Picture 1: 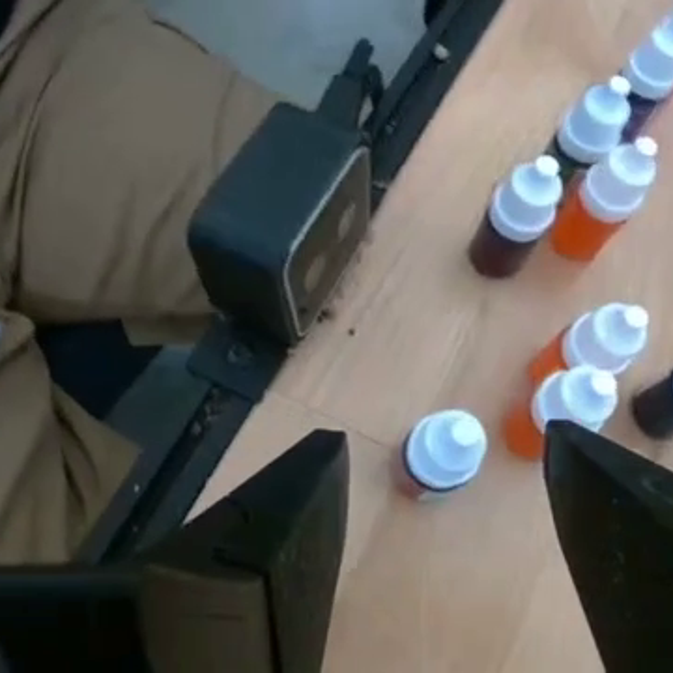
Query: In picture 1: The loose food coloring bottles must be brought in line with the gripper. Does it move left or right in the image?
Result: Left
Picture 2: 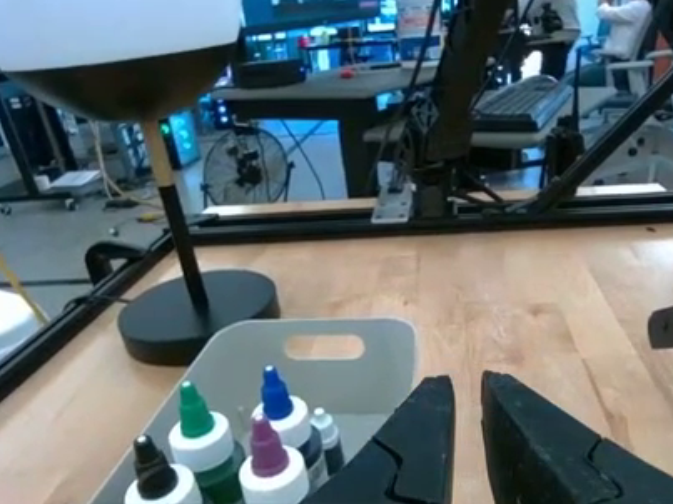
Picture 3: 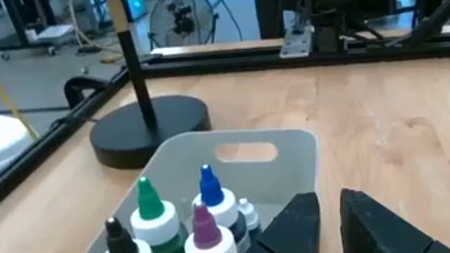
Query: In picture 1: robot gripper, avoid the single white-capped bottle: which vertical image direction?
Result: Up
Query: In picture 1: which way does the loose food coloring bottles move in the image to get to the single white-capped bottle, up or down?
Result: Down
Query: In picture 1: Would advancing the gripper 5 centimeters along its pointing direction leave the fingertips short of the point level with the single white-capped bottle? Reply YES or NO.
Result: NO
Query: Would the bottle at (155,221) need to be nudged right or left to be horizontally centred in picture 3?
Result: Right
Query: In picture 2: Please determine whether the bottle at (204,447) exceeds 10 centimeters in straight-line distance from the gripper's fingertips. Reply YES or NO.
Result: YES
